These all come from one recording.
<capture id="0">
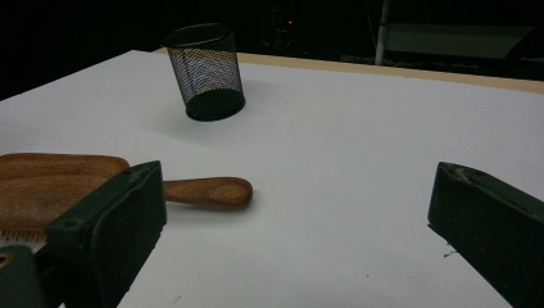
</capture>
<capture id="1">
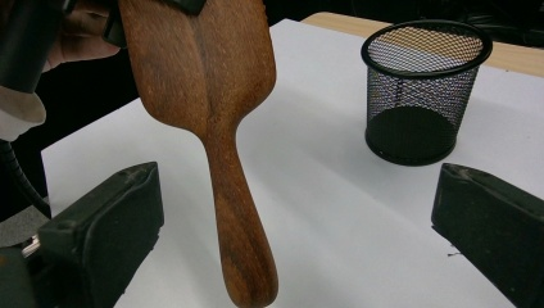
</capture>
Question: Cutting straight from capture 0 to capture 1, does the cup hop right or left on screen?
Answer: right

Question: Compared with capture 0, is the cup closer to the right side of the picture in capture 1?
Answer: yes

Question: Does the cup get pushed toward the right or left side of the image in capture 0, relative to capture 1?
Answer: left

